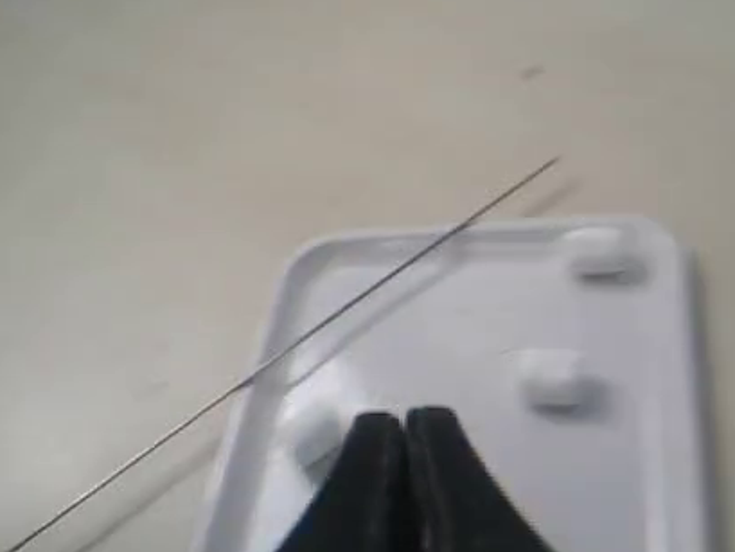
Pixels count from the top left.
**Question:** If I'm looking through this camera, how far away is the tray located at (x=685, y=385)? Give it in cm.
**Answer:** 37.9 centimetres.

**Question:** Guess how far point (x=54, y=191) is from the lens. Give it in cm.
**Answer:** 57.3 centimetres.

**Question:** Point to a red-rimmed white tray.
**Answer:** No red-rimmed white tray in this image.

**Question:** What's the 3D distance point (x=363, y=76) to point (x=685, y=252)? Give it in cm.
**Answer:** 25.4 centimetres.

